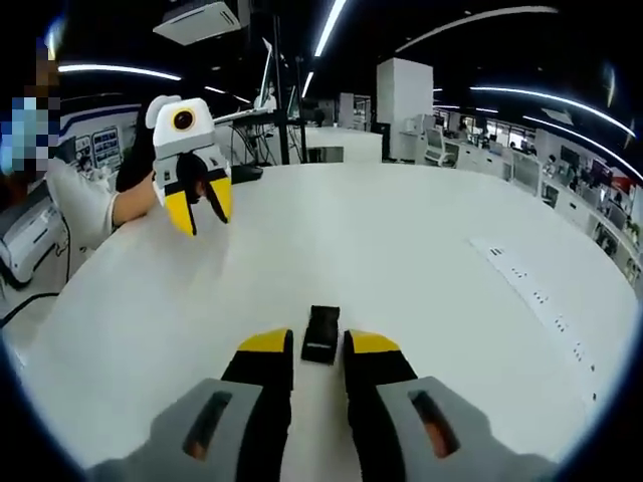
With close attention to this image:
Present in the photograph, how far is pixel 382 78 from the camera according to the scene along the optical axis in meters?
3.838

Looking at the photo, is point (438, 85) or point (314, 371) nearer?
point (314, 371)

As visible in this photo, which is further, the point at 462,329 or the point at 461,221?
the point at 461,221

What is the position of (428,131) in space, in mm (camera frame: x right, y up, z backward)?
(1704, 1737, -2717)

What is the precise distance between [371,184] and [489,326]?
34.8 centimetres

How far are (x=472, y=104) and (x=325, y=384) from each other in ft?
18.624

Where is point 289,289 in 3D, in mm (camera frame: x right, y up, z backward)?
(-25, -40, -167)

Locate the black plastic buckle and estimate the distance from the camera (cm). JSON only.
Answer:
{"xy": [322, 334], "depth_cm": 12.1}

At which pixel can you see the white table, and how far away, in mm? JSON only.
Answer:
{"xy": [472, 331], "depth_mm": 116}

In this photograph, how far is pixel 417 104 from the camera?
366.8cm

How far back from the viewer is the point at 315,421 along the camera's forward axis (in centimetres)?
7.9

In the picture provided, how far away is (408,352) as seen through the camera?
0.112 metres

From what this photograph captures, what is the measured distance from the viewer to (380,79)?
3945 millimetres

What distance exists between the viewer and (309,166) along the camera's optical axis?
0.570 metres

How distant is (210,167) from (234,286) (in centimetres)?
13.9

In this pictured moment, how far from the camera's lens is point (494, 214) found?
0.294 meters

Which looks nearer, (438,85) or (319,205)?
(319,205)

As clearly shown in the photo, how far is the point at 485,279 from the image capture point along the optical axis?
16.0 centimetres

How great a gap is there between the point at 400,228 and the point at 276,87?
2.590ft
